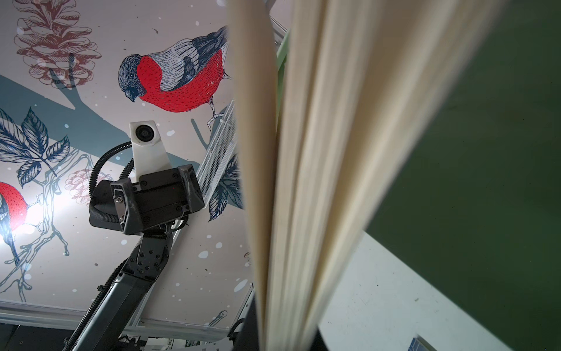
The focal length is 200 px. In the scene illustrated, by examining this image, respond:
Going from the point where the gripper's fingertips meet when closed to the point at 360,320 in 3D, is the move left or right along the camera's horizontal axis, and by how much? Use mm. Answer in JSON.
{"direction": "right", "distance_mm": 163}

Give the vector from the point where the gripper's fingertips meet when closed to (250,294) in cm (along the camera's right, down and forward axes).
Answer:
(-11.8, 41.6, 71.3)

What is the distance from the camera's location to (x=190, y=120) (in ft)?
2.040

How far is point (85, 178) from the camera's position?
1.859 feet

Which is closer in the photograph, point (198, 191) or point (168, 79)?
point (198, 191)

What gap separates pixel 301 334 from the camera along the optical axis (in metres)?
0.061

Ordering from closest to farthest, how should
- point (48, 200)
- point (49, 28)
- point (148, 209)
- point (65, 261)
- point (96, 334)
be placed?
1. point (148, 209)
2. point (96, 334)
3. point (49, 28)
4. point (48, 200)
5. point (65, 261)

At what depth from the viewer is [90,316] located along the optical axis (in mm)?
331

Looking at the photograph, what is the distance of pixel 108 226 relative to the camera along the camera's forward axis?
0.313 meters

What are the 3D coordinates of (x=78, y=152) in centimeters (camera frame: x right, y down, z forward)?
(-56.2, -5.3, 54.9)

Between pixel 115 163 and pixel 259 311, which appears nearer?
pixel 259 311

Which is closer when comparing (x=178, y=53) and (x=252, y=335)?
(x=252, y=335)

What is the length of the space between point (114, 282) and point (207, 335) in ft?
2.036

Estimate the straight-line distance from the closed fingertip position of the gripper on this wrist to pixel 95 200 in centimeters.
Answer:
34.4

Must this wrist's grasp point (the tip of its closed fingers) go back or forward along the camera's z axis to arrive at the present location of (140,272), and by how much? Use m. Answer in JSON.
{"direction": "forward", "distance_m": 0.232}

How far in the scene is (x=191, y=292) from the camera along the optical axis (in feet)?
2.424

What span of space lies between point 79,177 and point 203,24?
0.545m

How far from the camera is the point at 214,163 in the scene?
2.105 ft

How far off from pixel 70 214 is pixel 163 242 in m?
0.477

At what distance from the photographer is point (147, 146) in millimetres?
285

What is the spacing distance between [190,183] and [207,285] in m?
0.633

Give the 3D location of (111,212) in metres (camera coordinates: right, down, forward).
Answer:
(-0.262, 0.059, 0.307)

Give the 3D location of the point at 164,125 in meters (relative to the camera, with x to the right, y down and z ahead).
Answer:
(-0.351, -0.134, 0.602)

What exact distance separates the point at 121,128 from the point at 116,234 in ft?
1.017

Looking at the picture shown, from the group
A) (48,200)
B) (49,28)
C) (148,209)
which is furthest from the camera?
(48,200)

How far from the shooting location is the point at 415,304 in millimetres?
329

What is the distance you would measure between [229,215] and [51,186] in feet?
1.624
